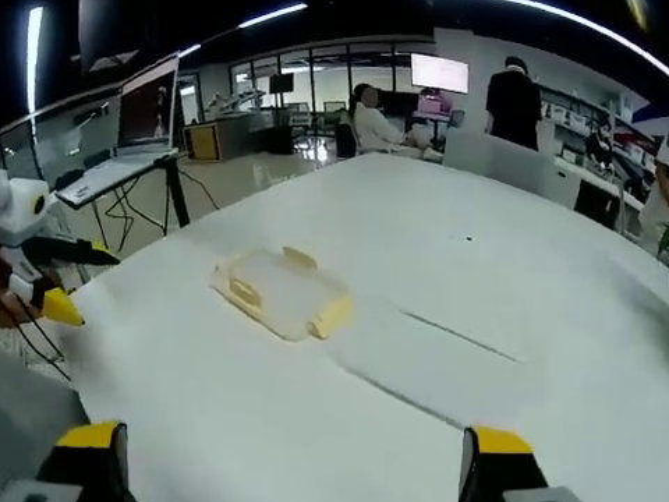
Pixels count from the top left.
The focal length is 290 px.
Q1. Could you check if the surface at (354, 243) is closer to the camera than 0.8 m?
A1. yep

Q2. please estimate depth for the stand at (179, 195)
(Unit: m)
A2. 0.782 m

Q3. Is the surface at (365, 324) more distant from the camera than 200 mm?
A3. yep

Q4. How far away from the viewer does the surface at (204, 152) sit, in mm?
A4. 4622 mm

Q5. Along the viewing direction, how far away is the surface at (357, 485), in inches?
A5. 6.5 in

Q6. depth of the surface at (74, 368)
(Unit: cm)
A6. 22.6 cm

